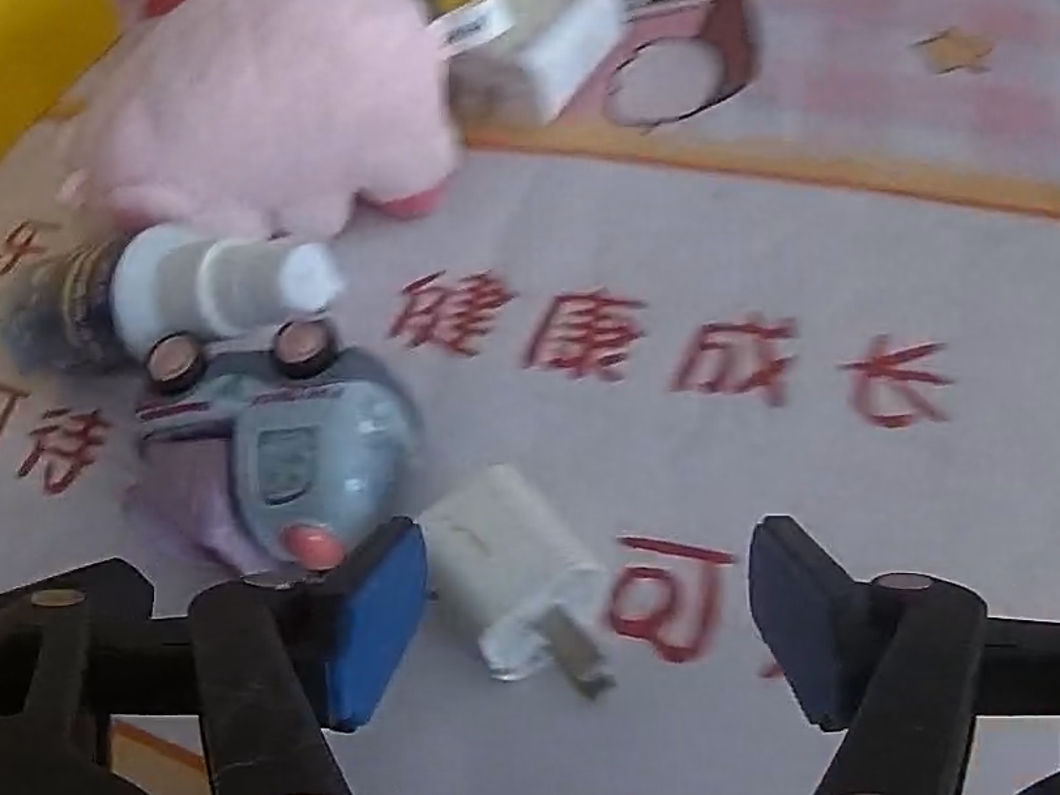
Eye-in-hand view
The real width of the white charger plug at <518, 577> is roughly 2.6 cm.
